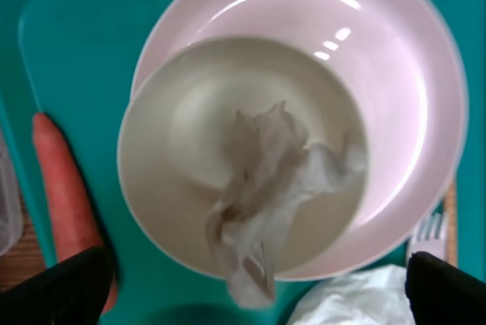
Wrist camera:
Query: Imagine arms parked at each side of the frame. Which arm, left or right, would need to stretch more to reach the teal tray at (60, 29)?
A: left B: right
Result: B
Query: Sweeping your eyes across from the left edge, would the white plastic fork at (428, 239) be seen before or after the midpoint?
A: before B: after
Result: B
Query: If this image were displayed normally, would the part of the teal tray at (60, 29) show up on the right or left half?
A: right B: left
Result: B
